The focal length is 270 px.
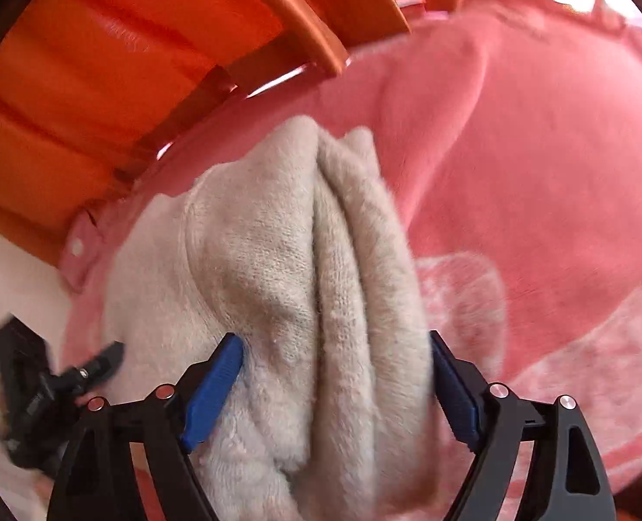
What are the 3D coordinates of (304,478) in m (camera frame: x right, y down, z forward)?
(-0.008, 0.091, 0.083)

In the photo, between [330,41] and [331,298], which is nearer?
[331,298]

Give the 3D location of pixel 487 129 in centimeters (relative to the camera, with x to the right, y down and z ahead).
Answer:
(10.3, -8.2, 12.8)

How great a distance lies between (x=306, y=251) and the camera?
0.107m

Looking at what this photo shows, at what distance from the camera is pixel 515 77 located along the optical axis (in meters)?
0.132

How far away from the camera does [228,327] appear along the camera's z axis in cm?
11.2

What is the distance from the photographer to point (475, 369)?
74 millimetres

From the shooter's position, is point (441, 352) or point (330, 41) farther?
point (330, 41)

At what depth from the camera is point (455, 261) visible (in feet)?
0.356

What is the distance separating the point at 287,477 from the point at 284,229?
0.107m

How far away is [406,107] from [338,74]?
135 mm

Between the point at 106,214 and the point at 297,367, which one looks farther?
the point at 106,214

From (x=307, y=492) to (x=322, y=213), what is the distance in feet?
0.404

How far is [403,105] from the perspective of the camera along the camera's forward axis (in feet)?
0.551

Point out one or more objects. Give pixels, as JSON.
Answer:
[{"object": "pink blanket", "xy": [547, 149]}]

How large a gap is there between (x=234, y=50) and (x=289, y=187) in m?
0.359

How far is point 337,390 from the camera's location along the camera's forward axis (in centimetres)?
8.5

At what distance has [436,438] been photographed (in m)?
0.077
